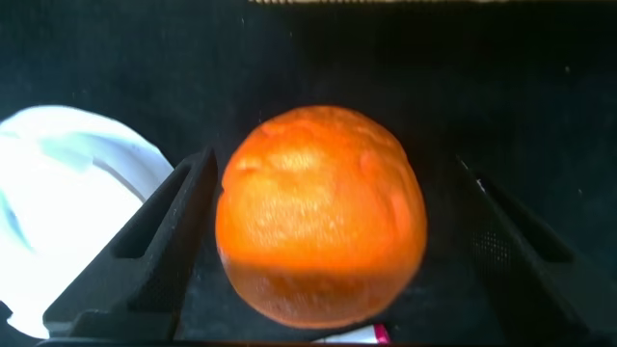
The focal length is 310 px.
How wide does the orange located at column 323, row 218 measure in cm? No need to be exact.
6 cm.
